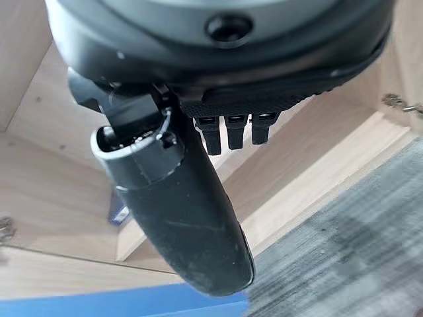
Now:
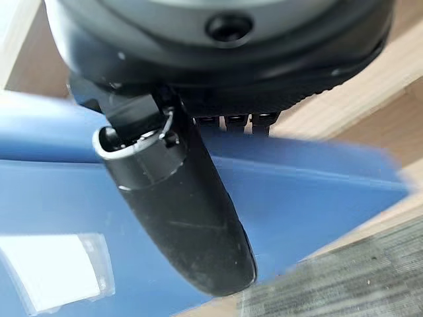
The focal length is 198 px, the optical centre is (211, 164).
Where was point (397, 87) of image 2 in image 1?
hidden
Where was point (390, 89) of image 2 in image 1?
hidden
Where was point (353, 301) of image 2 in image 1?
[313, 271]
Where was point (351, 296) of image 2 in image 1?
[311, 267]
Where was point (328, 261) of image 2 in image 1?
[289, 241]
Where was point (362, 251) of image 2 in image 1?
[313, 226]
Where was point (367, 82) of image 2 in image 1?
hidden
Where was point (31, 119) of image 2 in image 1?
out of view
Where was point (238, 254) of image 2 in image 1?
on the gripper
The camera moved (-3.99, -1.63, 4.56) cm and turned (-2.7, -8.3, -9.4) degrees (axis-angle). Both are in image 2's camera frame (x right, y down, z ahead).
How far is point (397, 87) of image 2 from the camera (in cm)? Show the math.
In image 1: hidden, so can't triangulate
Estimated depth ≈ 28.3 cm
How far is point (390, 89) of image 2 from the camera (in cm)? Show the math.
In image 1: hidden, so can't triangulate
Estimated depth ≈ 28.5 cm
